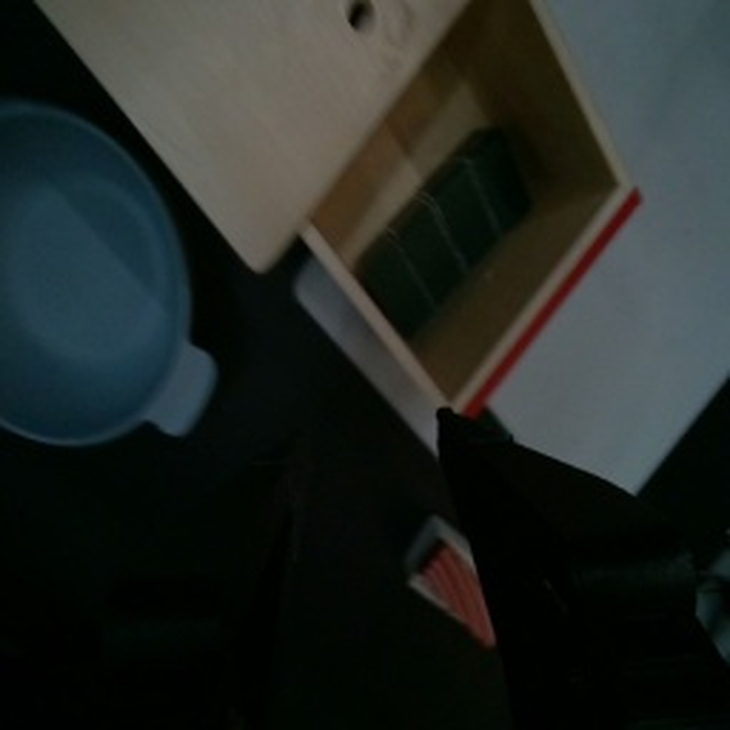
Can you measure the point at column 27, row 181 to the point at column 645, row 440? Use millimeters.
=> About 457 mm apart.
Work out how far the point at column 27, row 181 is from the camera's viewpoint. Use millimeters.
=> It's about 261 mm away.
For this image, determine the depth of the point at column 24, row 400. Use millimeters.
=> Estimated at 269 mm.
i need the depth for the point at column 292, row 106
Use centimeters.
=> 17.2 cm.
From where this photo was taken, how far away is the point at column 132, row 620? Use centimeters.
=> Looks like 6.9 cm.
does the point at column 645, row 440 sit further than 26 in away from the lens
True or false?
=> false
